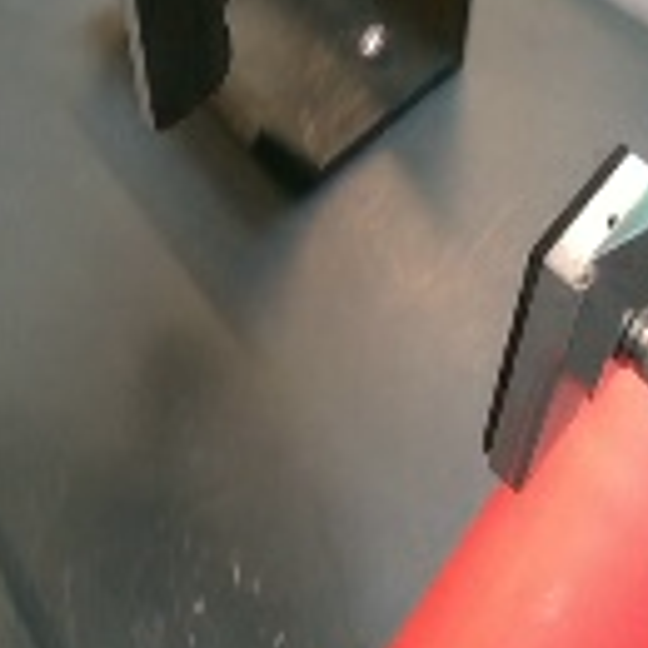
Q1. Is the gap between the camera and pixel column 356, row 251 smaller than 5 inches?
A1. no

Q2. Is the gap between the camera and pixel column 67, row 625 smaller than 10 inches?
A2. yes

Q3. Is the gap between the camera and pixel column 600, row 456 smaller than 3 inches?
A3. no

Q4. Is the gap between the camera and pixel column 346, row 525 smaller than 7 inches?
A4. no

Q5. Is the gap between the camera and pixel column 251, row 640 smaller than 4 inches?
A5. no

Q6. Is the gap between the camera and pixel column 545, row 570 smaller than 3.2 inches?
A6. no

